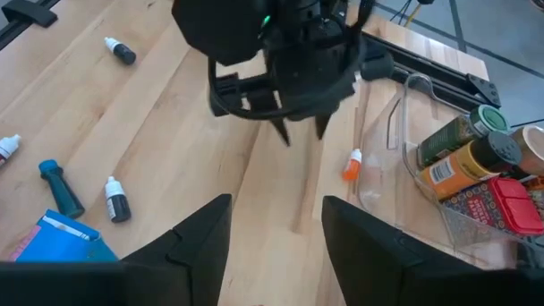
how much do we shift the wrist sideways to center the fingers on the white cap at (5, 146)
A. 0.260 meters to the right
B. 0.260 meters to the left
B. 0.260 meters to the left
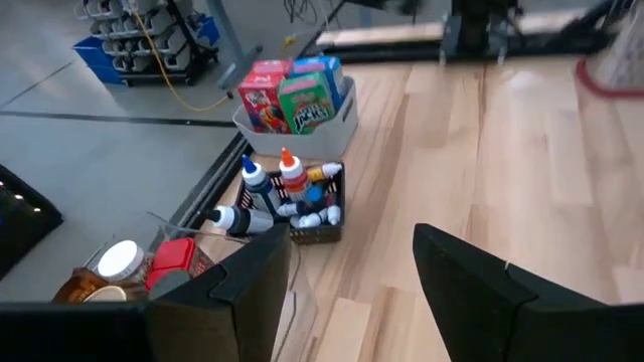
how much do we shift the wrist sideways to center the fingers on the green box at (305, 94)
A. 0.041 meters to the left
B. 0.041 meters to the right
A. 0.041 meters to the left
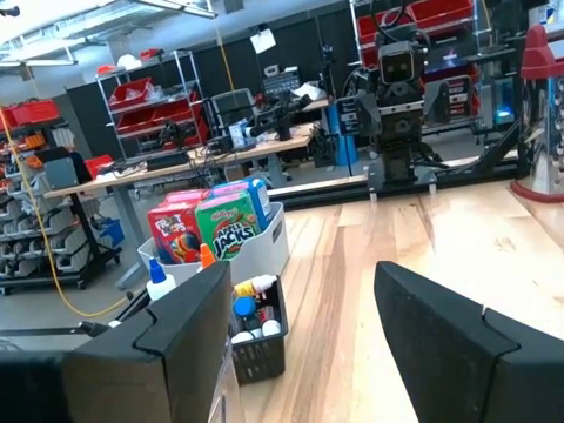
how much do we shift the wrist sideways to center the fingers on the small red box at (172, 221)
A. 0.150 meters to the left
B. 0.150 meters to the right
A. 0.150 meters to the left
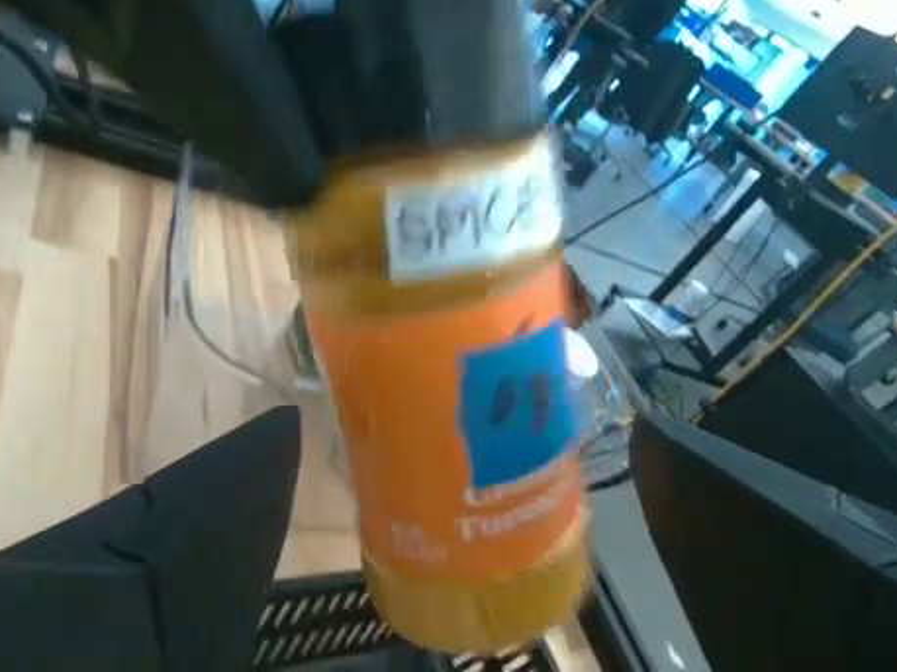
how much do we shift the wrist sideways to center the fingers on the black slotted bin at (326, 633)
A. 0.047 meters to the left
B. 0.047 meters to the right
A. 0.047 meters to the left
